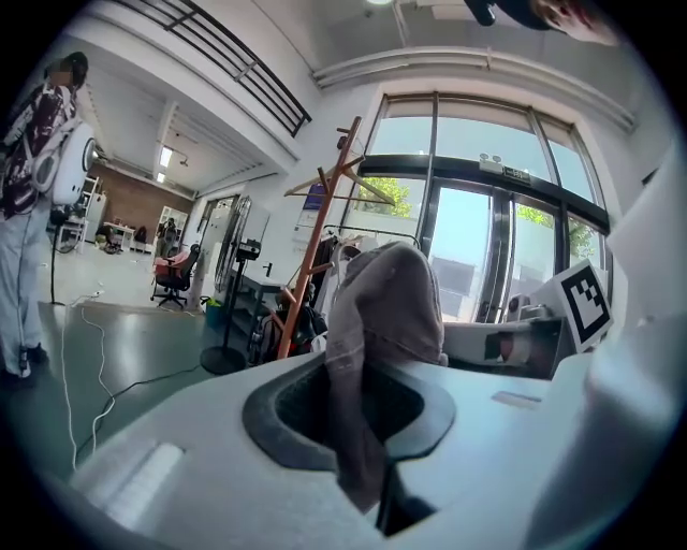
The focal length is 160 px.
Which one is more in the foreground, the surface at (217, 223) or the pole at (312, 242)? The pole at (312, 242).
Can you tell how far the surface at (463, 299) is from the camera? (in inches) 53.2 in.
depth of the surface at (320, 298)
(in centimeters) 128.7 cm.
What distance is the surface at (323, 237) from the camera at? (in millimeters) 1436 mm.
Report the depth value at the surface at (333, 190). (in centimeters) 52.6 cm.
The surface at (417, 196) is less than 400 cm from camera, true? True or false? True.
